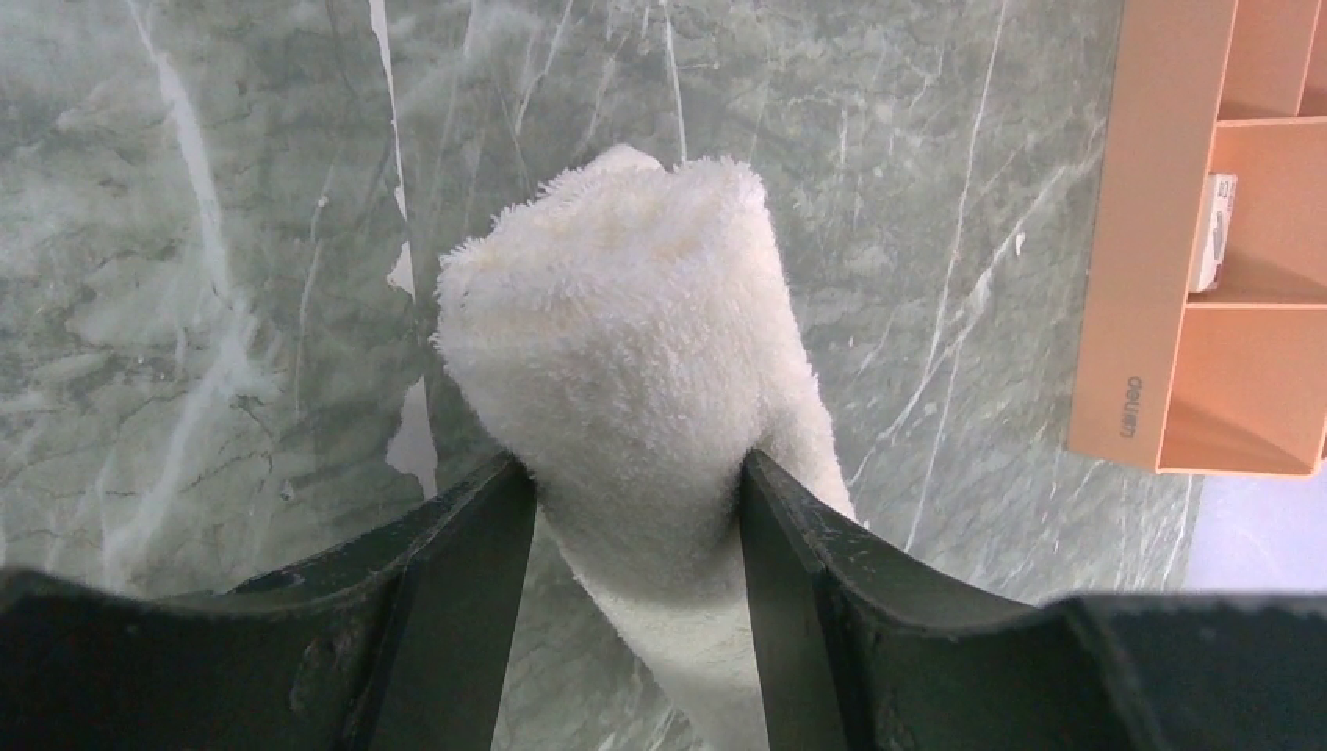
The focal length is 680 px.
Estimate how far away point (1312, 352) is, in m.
0.312
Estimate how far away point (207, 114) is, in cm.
11.6
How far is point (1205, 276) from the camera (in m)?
0.314
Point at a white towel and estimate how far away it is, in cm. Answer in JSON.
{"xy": [620, 340], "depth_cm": 11.4}
